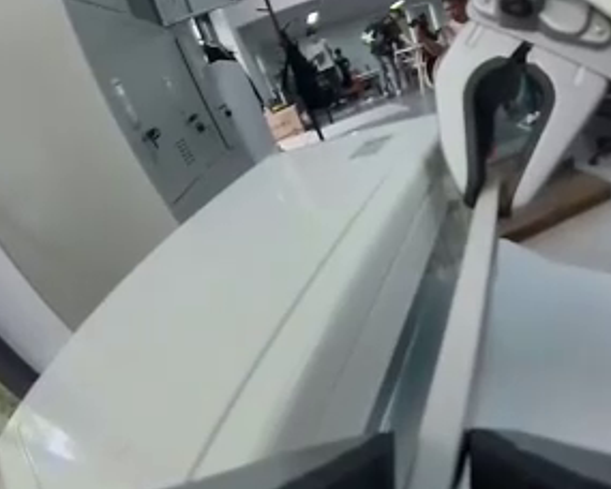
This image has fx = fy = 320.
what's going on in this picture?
a robot's wrist camera looks across a glossy white, rounded surface next to a pale bar, with another white gripper at the upper right and a busy room behind.
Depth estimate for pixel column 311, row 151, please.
About 343 millimetres
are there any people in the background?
yes, a few
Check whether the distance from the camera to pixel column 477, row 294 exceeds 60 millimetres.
Yes
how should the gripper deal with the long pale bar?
close the fingers firmly around it and move slowly so it doesn't slip or knock the white surface beside it.
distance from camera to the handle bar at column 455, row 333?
About 111 millimetres
